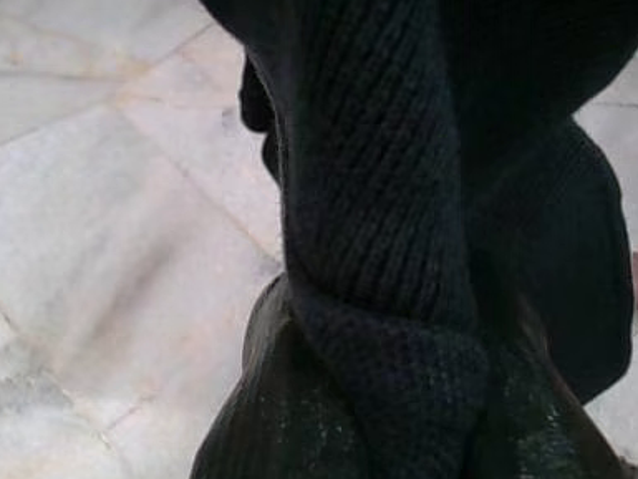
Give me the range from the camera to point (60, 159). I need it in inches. 40 inches
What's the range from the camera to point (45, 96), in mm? 1084 millimeters
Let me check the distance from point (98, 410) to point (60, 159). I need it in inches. 16 inches
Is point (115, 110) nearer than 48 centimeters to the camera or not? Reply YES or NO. NO
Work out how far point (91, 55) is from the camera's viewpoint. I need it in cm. 112 centimeters
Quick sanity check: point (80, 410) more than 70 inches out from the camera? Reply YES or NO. NO
